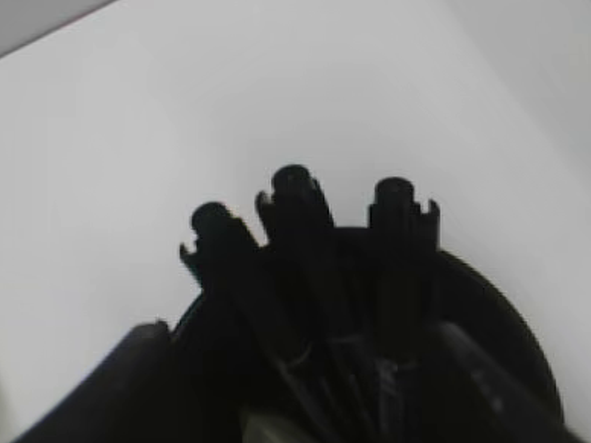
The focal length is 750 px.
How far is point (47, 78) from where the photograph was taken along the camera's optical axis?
0.281 metres

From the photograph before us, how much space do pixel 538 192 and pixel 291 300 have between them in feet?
0.443

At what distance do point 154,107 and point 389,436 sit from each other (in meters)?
0.164

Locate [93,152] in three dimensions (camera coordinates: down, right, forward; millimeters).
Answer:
(-25, -74, 273)

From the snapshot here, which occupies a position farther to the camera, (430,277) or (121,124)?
(121,124)

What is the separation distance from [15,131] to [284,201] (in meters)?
0.155

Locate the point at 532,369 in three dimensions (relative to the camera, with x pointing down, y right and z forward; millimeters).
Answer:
(30, 49, 159)

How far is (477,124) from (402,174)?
0.110 feet

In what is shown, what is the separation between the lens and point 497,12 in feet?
0.933

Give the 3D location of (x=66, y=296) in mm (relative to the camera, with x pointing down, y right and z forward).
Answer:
(26, -80, 260)

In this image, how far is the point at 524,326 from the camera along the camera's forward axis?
0.163 meters

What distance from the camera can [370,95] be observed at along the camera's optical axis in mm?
277

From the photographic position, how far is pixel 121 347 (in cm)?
10.7

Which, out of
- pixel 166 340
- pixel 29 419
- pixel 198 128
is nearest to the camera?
pixel 166 340

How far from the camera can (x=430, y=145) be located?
27.2cm

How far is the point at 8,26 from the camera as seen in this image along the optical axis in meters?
0.271

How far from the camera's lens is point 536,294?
257 millimetres

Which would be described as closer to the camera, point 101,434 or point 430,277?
point 101,434

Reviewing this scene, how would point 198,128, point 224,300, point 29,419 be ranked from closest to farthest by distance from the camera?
point 224,300, point 29,419, point 198,128

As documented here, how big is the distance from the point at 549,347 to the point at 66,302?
16.3 centimetres

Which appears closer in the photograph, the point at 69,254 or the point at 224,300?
the point at 224,300

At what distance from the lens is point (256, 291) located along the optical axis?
0.522 ft

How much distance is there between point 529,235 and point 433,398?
0.168 meters
